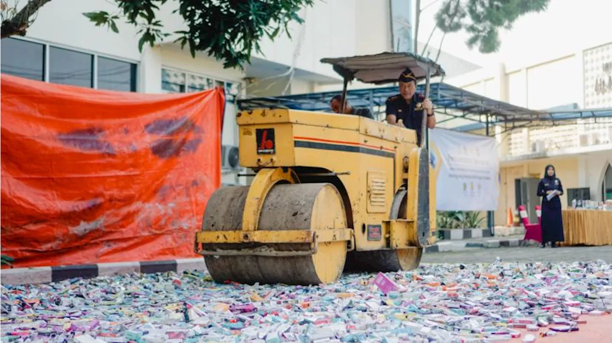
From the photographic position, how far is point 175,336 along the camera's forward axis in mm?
4566

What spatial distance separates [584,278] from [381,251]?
209cm

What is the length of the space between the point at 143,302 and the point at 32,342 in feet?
6.37

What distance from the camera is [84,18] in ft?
45.3

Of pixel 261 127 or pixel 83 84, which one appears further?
pixel 83 84

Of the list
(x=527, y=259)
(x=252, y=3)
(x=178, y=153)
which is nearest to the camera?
(x=252, y=3)

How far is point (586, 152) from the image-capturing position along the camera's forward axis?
26.2 meters

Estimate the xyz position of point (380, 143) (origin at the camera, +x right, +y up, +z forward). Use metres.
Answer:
(0.76, 0.29, 8.14)

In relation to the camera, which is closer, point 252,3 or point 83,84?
point 252,3

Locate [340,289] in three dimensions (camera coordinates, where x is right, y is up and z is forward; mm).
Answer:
(295, -1003, 6758)

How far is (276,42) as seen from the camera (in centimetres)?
1781

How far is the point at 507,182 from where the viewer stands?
104 feet

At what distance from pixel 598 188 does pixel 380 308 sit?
76.6 ft

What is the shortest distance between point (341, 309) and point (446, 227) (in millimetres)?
17397

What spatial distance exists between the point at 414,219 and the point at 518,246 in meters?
10.2

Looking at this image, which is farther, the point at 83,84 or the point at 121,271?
the point at 83,84

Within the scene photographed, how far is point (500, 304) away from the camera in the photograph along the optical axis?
5.84 metres

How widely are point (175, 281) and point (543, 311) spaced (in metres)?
3.81

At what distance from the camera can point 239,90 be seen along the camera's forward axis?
18516 millimetres

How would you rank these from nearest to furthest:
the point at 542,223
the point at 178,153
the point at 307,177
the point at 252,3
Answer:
the point at 252,3, the point at 307,177, the point at 178,153, the point at 542,223

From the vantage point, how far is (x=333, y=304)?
5.83 metres

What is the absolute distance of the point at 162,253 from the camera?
969 centimetres

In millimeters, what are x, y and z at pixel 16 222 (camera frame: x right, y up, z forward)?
(-3053, -538, 8383)
